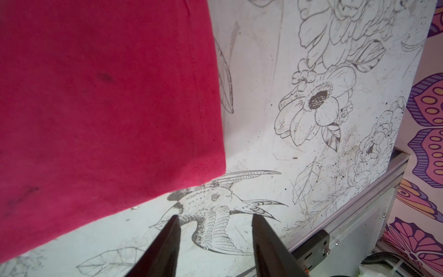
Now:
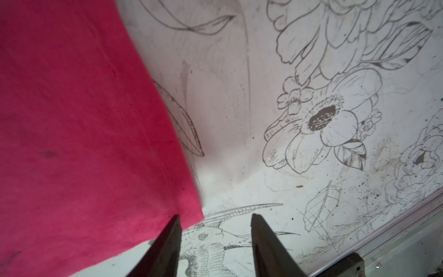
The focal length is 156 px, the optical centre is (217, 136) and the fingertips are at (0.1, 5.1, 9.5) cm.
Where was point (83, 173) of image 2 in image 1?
[131, 105]
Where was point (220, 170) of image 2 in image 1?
[242, 130]
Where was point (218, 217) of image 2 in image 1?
[231, 178]
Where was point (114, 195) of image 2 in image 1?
[154, 135]
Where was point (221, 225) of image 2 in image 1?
[232, 187]
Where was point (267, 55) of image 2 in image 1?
[292, 36]
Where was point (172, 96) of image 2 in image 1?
[221, 50]
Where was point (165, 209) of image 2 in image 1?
[195, 158]
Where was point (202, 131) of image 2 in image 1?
[236, 89]
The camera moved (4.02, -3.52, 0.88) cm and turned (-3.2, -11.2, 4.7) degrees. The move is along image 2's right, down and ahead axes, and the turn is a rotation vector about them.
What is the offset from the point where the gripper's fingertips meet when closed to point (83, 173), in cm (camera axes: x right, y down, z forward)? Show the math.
In image 1: (131, 105)
Lens distortion: small
With the camera's turn undone = (131, 105) rotated by (3.2, 11.2, -4.7) degrees = (164, 104)
Parallax in x = 164 - 83 = 81 px
Pixels from centre = 164 - 217 = -53 px
Depth = (focal length * move right - pixels from centre * move ahead) / parallax = (156 * 4.02 - (-53) * 0.88) / 81 = (627.12 - (-46.64)) / 81 = 673.76 / 81 = 8.3 cm
Right of the camera = (x - centre x) * depth / focal length = (83 - 217) * 8.3 / 156 = -7.1 cm
Down from the camera = (y - centre y) * depth / focal length = (173 - 136) * 8.3 / 156 = 2.0 cm
Offset = (right, down, depth) - fingertips = (-7.1, 2.0, 8.3) - (0.1, 5.1, 9.5) = (-7.2, -3.1, -1.2) cm
Between the fingers? no
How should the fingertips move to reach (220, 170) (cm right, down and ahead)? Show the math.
In image 1: (242, 130)
Lens distortion: small
With the camera's turn undone = (242, 130) rotated by (3.2, 11.2, -4.7) degrees = (274, 117)
Parallax in x = 274 - 220 = 54 px
Pixels from centre = 274 - 217 = 57 px
Depth = (focal length * move right - pixels from centre * move ahead) / parallax = (156 * 4.02 - 57 * 0.88) / 54 = (627.12 - 50.16) / 54 = 576.96 / 54 = 10.7 cm
Right of the camera = (x - centre x) * depth / focal length = (220 - 217) * 10.7 / 156 = 0.2 cm
Down from the camera = (y - centre y) * depth / focal length = (170 - 136) * 10.7 / 156 = 2.3 cm
Offset = (right, down, depth) - fingertips = (0.2, 2.3, 10.7) - (0.1, 5.1, 9.5) = (0.1, -2.8, 1.2) cm
Between the fingers? no
